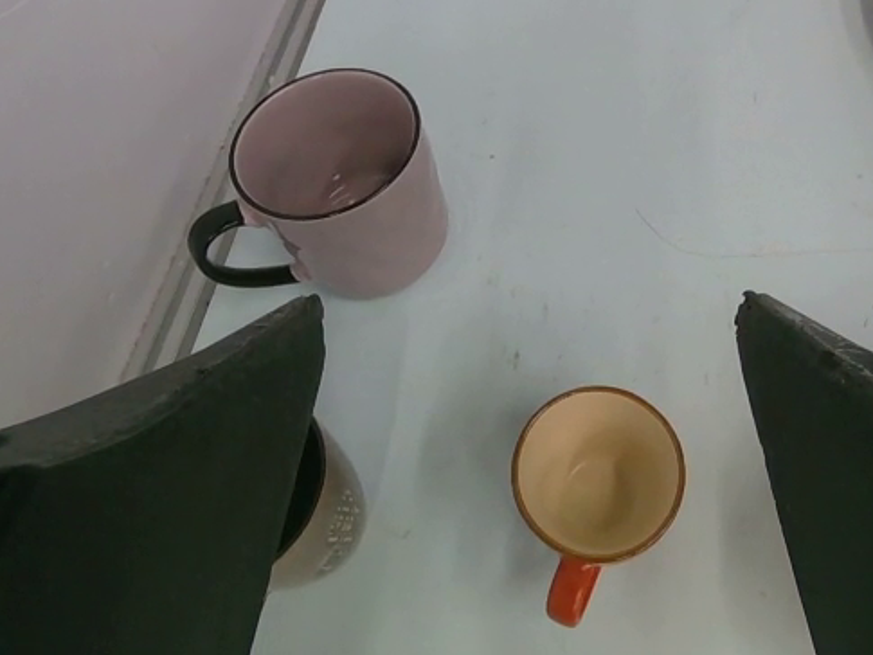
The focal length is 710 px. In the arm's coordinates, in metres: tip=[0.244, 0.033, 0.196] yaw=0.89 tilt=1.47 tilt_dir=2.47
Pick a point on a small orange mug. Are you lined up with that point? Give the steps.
Small orange mug: pixel (600, 479)
Where the gripper would land, going straight down: (582, 507)
Offset right in the picture ≈ 0.008 m
Offset up in the picture ≈ 0.012 m
Picture right, in the arm's axes = (cos(yaw), sin(yaw)) = (cos(0.89), sin(0.89)) = (0.629, 0.777)
Picture up, in the arm's axes = (-sin(yaw), cos(yaw)) = (-0.777, 0.629)
Move = offset right · picture right + offset up · picture up = 0.008 · (0.629, 0.777) + 0.012 · (-0.777, 0.629) = (-0.004, 0.014) m
Goal = tip + move = (0.244, 0.033) + (-0.004, 0.014) = (0.240, 0.047) m
Length of the move = √((-0.004)² + 0.014²) = 0.015 m
Lined up (within 0.02 m)? 0.015 < 0.02, so yes
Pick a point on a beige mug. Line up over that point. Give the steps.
Beige mug: pixel (326, 517)
Where the gripper would land, going straight down: (582, 507)
Offset right in the picture ≈ -0.086 m
Offset up in the picture ≈ -0.014 m
Picture right, in the arm's axes = (cos(yaw), sin(yaw)) = (cos(0.89), sin(0.89)) = (0.629, 0.777)
Picture up, in the arm's axes = (-sin(yaw), cos(yaw)) = (-0.777, 0.629)
Move = offset right · picture right + offset up · picture up = -0.086 · (0.629, 0.777) + (-0.014) · (-0.777, 0.629) = (-0.043, -0.076) m
Goal = tip + move = (0.244, 0.033) + (-0.043, -0.076) = (0.201, -0.043) m
Length of the move = √((-0.043)² + (-0.076)²) = 0.087 m
Lined up before moving (within 0.02 m)? 0.087 ≥ 0.02, so no
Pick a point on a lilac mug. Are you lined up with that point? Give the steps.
Lilac mug: pixel (337, 180)
Where the gripper would land, going straight down: (582, 507)
Offset right in the picture ≈ -0.128 m
Offset up in the picture ≈ 0.173 m
Picture right, in the arm's axes = (cos(yaw), sin(yaw)) = (cos(0.89), sin(0.89)) = (0.629, 0.777)
Picture up, in the arm's axes = (-sin(yaw), cos(yaw)) = (-0.777, 0.629)
Move = offset right · picture right + offset up · picture up = -0.128 · (0.629, 0.777) + 0.173 · (-0.777, 0.629) = (-0.215, 0.009) m
Goal = tip + move = (0.244, 0.033) + (-0.215, 0.009) = (0.029, 0.042) m
Length of the move = √((-0.215)² + 0.009²) = 0.215 m
Lined up (within 0.02 m)? 0.215 ≥ 0.02, so no
